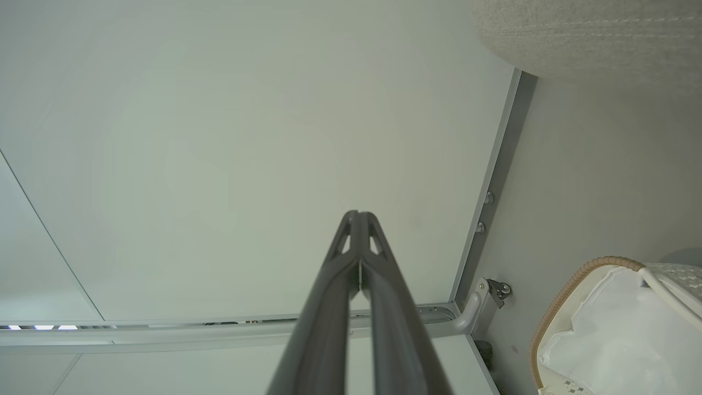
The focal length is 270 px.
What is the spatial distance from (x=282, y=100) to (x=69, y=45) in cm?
41.4

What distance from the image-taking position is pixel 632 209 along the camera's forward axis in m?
0.418

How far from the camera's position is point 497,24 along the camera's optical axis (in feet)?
0.832

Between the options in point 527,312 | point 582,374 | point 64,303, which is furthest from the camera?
point 64,303

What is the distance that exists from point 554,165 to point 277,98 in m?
0.615

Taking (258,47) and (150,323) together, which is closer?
(258,47)

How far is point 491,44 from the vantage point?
0.970 feet

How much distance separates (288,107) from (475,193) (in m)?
0.529

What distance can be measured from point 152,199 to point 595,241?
959 mm

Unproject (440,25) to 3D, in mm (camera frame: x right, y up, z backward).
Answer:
(178, 343, -526)

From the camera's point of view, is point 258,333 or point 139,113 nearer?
point 139,113

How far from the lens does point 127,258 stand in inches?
28.82

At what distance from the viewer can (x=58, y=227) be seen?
0.658 meters

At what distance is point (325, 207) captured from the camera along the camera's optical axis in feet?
2.327

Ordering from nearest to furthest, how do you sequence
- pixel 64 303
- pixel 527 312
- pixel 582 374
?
pixel 582 374, pixel 527 312, pixel 64 303

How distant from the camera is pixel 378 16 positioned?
1.682ft

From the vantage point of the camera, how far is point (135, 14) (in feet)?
1.560

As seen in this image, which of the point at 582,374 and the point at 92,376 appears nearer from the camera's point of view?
the point at 582,374

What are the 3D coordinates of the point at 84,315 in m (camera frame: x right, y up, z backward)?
(-0.831, -0.368, -0.797)

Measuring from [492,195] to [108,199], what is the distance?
101.5cm

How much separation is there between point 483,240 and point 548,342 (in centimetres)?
44.2

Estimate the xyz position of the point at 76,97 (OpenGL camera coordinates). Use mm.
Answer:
(-563, 205, -523)

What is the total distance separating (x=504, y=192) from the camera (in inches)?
29.38
